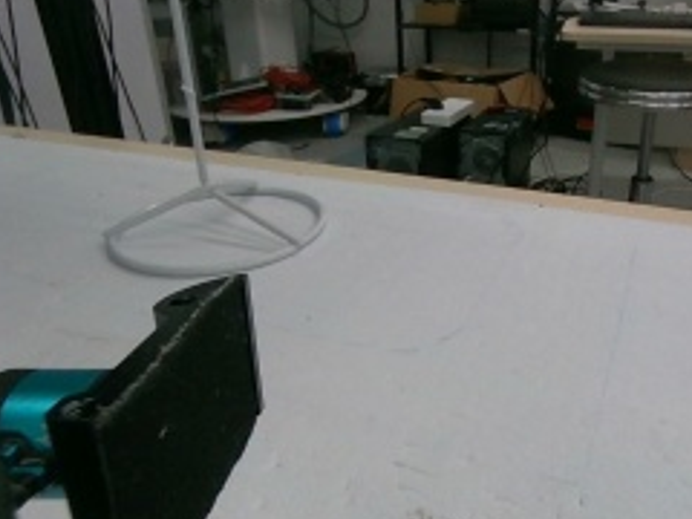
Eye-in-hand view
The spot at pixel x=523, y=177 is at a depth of 2.0 m.
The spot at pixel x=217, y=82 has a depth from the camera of 3.3 m.
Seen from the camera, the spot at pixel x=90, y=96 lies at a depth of 1.5 m.
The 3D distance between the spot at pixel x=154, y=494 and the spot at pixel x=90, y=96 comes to 1.6 m.
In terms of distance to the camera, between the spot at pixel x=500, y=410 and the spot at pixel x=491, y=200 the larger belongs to the spot at pixel x=491, y=200.
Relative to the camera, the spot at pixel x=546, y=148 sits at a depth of 2.7 m.
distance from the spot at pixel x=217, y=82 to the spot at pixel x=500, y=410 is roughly 3.3 m
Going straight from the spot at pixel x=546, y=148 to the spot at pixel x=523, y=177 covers 0.8 m.
